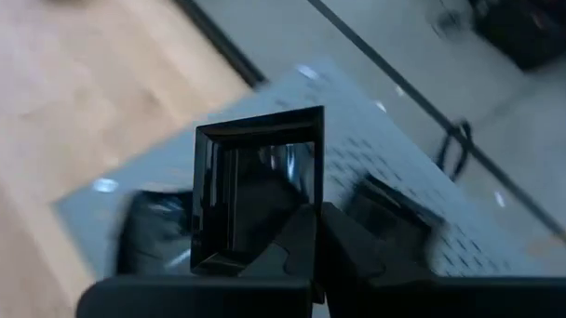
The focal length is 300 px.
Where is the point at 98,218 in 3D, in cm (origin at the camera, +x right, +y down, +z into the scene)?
(-11.0, 3.6, 17.8)

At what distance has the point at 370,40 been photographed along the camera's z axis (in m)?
1.737

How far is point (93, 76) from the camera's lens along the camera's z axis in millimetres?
391

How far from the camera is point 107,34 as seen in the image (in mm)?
422

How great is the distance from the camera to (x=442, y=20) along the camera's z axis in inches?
75.79

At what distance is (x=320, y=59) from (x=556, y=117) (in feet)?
6.989

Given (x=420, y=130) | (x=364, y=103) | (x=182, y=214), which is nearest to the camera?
(x=182, y=214)

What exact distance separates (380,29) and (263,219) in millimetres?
1930

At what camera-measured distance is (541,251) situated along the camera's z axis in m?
1.335

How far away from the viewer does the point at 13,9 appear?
41.3cm

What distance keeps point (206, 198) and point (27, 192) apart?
1.005ft

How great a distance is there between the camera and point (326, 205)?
104 mm

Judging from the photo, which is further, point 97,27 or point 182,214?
point 97,27

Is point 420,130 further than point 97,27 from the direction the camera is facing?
Yes

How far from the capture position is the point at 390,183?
0.218 meters

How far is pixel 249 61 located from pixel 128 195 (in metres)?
0.287

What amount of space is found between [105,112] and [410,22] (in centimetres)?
196.4

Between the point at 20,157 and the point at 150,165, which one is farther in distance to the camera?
the point at 20,157

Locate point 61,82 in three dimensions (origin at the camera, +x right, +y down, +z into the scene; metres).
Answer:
(-0.281, -0.097, 0.380)

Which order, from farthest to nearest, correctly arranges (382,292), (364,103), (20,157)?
(20,157) → (364,103) → (382,292)

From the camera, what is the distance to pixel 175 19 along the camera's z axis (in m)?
0.453

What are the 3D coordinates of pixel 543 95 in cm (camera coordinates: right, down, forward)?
(155.1, -38.0, 178.3)

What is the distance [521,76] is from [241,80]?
209.1 centimetres
